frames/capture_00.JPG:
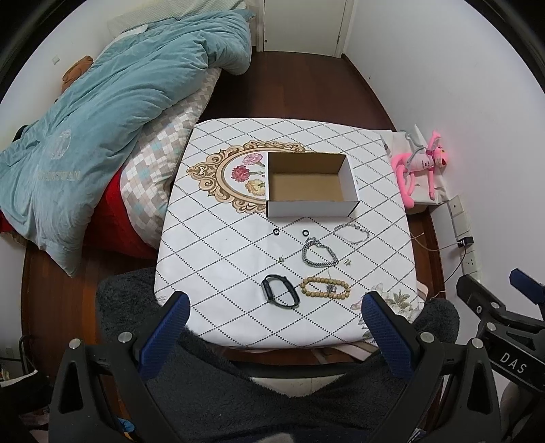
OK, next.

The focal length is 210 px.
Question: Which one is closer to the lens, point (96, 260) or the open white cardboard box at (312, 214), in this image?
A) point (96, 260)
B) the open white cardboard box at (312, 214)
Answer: B)

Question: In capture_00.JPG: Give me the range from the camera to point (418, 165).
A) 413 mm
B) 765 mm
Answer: B)

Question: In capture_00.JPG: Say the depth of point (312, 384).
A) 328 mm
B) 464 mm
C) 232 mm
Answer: A)

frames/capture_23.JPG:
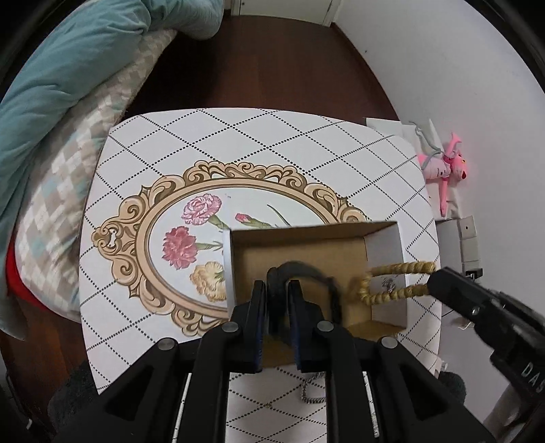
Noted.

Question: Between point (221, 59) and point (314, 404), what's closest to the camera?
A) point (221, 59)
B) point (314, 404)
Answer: B)

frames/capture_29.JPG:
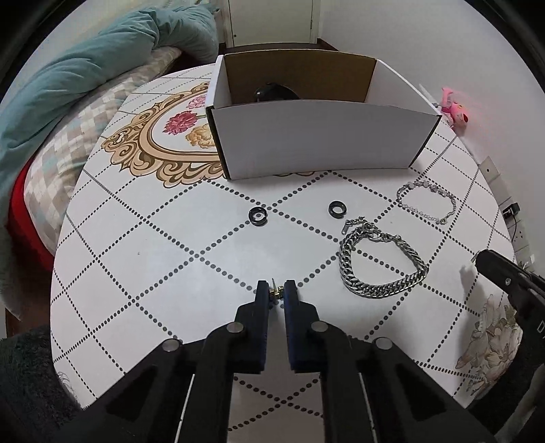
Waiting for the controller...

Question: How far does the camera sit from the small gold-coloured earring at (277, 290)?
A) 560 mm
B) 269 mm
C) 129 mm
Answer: C)

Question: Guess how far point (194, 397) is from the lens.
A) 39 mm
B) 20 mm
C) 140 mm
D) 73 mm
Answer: A)

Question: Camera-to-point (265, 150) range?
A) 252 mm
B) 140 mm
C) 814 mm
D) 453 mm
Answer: B)

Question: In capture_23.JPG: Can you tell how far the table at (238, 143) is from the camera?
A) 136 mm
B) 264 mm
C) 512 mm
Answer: B)

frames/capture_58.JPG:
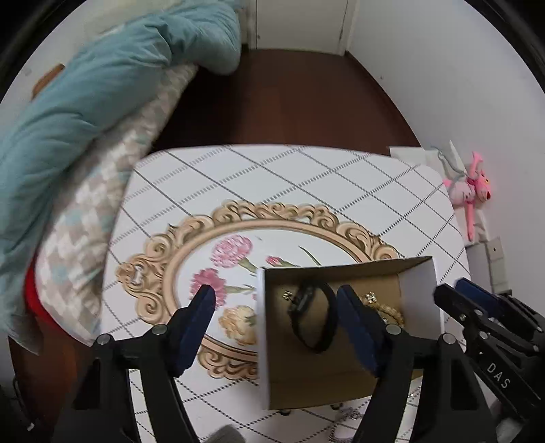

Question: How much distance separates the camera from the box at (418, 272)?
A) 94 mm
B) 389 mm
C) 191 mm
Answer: C)

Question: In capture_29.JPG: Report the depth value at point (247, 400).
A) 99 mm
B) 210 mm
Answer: A)

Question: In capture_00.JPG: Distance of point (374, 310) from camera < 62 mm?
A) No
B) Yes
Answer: A)

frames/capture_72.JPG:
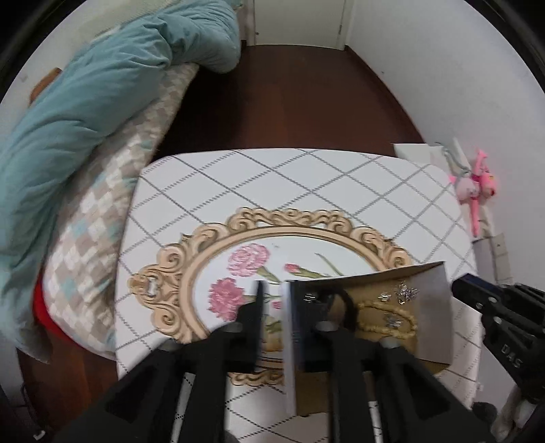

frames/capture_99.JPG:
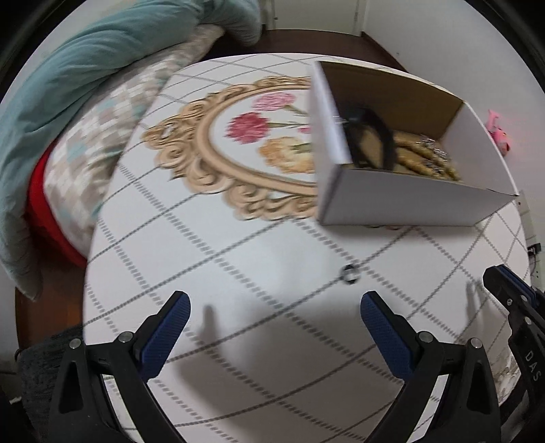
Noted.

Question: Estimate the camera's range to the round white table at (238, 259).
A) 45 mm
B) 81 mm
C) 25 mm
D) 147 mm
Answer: D)

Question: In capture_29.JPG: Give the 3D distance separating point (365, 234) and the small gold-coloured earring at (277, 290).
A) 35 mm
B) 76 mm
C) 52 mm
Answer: B)

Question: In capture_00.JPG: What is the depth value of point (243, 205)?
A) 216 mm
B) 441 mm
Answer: B)

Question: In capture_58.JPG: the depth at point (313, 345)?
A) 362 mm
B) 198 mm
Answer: B)

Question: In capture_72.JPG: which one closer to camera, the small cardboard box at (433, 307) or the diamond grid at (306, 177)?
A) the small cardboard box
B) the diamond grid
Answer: A)

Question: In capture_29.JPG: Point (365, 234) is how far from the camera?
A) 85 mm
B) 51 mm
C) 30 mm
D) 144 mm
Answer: D)

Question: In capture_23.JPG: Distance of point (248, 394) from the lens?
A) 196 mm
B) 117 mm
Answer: A)

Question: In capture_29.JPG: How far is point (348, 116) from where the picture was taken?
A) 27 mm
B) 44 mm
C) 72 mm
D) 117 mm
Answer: D)

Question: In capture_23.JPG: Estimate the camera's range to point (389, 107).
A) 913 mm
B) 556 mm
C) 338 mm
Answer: A)

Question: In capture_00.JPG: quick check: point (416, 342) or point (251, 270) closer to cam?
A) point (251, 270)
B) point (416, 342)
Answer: B)

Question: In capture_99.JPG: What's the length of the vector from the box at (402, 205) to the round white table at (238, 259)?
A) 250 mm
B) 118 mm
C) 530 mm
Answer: B)

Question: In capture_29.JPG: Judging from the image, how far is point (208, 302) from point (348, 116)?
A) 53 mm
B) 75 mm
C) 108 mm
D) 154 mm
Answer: D)

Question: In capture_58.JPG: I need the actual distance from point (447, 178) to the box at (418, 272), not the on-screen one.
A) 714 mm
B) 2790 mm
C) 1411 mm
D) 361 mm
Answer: A)

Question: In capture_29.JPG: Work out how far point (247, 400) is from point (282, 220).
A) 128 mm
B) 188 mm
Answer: A)

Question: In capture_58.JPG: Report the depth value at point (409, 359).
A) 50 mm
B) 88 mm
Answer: A)

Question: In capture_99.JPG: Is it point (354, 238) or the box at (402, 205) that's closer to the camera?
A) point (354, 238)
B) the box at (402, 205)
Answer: B)

